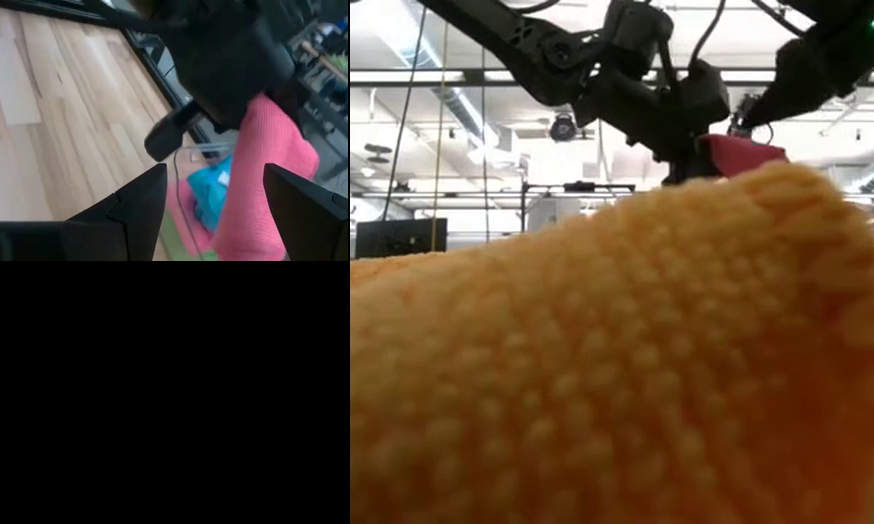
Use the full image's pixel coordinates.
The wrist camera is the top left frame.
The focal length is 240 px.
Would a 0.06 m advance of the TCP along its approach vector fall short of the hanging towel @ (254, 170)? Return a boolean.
False
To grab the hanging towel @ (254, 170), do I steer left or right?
right
